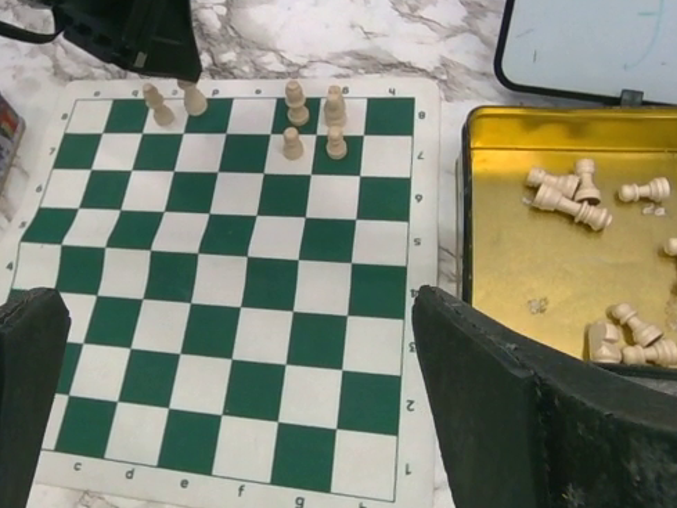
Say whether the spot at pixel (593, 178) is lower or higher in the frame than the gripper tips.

higher

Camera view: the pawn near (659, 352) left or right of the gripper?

right

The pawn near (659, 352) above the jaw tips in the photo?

no

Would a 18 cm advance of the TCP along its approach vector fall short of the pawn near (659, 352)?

no

